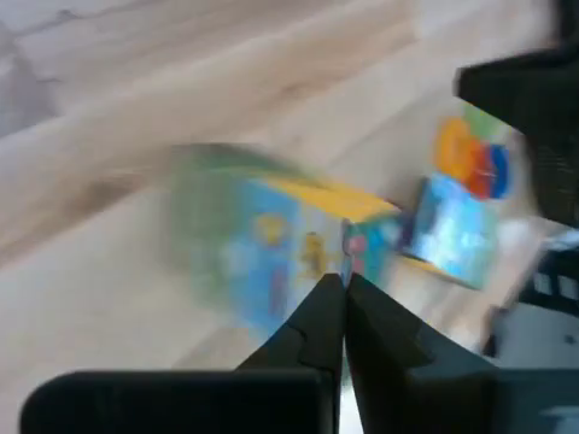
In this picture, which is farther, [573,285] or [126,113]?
[573,285]

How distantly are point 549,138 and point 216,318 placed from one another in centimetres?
21.4

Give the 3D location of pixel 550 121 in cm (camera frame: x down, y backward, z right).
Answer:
(-5.3, -20.8, 14.4)

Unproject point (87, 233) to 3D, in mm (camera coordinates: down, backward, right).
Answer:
(7, -179, -91)

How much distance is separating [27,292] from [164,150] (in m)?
0.09

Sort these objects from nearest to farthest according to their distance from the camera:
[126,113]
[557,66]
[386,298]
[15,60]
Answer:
[386,298]
[15,60]
[126,113]
[557,66]

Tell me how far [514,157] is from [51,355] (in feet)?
1.54

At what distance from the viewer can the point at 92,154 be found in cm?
17.9

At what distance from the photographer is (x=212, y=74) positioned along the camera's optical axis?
21.1cm

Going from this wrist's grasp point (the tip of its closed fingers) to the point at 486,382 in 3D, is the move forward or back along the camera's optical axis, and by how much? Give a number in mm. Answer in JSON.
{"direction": "back", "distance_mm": 73}

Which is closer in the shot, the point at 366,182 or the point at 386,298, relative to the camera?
the point at 386,298

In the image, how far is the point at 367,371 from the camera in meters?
0.08

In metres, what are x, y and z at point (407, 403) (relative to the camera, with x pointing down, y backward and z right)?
(0.028, -0.056, 0.017)

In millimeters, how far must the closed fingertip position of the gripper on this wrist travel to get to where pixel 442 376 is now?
56

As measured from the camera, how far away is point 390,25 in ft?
0.96

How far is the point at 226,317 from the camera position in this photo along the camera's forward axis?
0.738 feet

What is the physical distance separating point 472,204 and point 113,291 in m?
0.28

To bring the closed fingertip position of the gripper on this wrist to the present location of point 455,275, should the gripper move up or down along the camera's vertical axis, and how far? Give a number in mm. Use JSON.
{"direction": "down", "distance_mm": 29}

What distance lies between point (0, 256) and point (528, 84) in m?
0.27

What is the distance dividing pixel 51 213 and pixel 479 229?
32.0 centimetres

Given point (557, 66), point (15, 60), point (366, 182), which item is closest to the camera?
point (15, 60)

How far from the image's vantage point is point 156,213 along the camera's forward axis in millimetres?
197

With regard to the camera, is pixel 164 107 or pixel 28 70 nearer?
pixel 28 70

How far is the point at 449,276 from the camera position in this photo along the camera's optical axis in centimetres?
32.6

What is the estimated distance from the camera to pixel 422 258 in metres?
0.30

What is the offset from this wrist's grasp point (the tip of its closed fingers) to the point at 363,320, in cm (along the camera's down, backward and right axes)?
(0.1, 3.0, 0.0)

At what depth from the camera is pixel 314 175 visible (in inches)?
10.15
